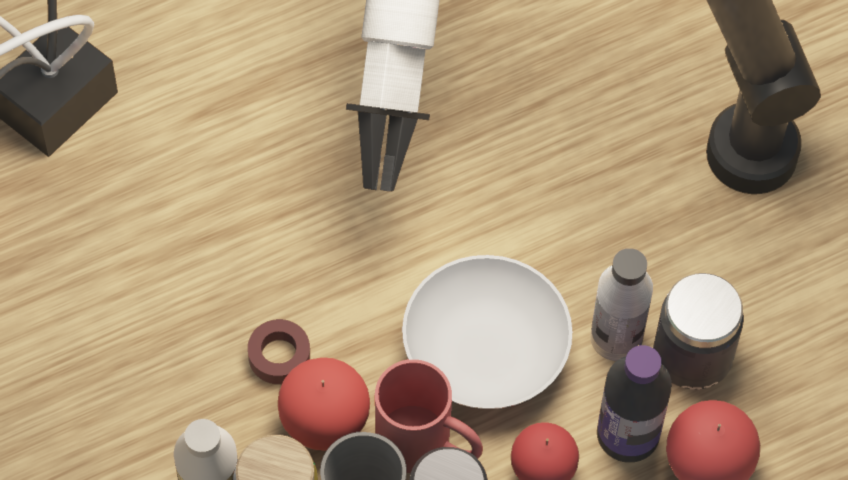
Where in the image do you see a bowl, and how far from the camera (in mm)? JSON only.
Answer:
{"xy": [489, 329], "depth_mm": 2360}

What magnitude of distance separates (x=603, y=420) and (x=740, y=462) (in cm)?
12.5

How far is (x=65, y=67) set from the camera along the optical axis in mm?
2415

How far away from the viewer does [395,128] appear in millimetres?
2297

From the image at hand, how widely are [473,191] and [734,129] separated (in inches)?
9.86

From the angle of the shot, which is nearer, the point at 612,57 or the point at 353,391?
the point at 353,391

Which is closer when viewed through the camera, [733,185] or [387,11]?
[387,11]

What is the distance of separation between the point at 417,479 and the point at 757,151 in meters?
0.48

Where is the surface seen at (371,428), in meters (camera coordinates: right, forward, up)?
(-0.047, 2.317, -0.169)

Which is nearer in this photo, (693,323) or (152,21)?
(693,323)

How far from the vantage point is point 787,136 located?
242.4 centimetres

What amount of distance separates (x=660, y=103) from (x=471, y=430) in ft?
1.41

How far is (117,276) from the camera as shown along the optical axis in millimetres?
2384

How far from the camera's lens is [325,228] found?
7.909 feet

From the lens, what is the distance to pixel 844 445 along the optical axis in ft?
7.60

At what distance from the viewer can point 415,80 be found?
2.29 m

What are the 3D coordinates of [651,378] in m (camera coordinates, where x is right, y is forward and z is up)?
(0.192, 2.183, -0.117)

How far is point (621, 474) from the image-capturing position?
2.30 metres
